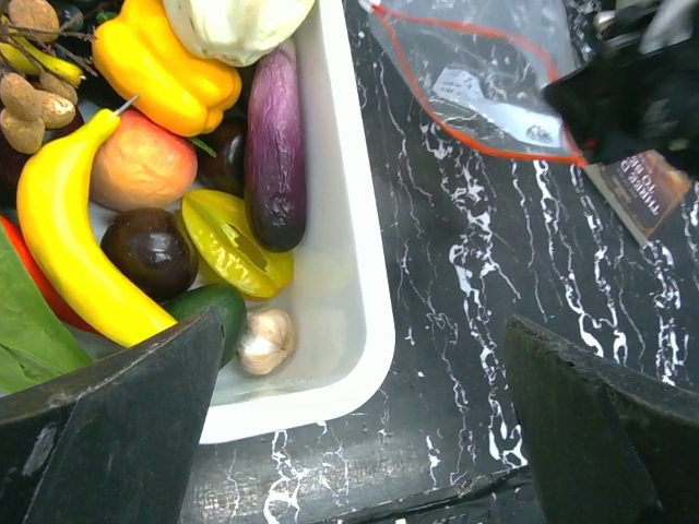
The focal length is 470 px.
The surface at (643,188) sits 572 mm from the camera.
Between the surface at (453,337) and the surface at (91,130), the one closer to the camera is the surface at (91,130).
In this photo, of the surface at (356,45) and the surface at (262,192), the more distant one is the surface at (356,45).
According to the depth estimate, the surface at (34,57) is 282 mm from the camera.
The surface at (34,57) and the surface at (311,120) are 166 mm apart.
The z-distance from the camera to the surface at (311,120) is 316 mm.
